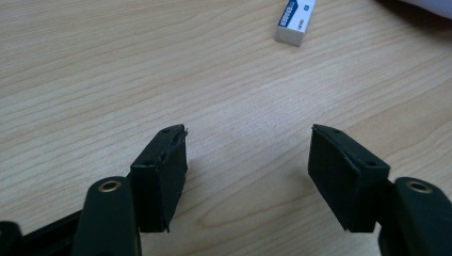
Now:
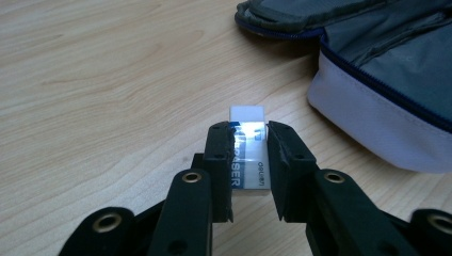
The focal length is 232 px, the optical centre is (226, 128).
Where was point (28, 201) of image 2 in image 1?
[121, 34]
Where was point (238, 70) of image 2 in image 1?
out of view
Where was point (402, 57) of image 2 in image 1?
out of view
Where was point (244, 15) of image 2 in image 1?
out of view
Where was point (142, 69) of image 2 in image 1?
out of view
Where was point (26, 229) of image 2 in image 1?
[122, 51]
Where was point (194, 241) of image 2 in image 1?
on the gripper
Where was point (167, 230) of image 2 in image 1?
on the gripper
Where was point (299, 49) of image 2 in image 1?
out of view
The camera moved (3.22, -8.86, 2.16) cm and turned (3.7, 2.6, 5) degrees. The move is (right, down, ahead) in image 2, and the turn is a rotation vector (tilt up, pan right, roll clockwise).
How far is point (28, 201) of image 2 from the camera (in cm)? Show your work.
Same point in image 1: (121, 34)
Lens distortion: small
With the camera's turn undone = (121, 34) rotated by (-3.7, -2.6, -5) degrees = (103, 59)
Shift in y = 59 − 201 = -142 px
Pixels from centre = 59 − 128 = -69 px
Depth = (focal length × move down − pixels from centre × move ahead) ÷ shift = (232 × (-8.86) − (-69) × 2.16) ÷ (-142) = (-2055.52 − (-149.04)) ÷ (-142) = -1906.48 ÷ (-142) = 13.4 cm
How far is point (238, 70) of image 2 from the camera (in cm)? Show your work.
Same point in image 1: out of view, so can't triangulate
Estimated depth ≈ 19.3 cm
